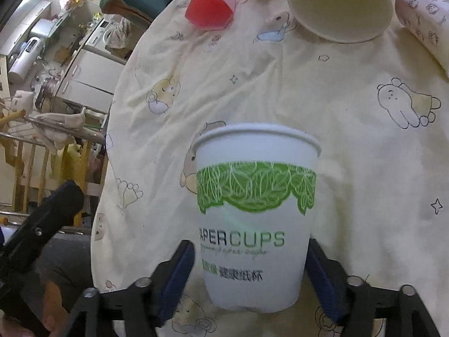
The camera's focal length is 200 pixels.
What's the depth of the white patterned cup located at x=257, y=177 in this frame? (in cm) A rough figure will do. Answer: 8 cm
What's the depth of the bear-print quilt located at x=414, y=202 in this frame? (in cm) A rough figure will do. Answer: 9 cm
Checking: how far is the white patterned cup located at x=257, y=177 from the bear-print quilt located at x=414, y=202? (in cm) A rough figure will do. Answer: 10 cm
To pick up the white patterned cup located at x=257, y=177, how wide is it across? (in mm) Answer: 52 mm
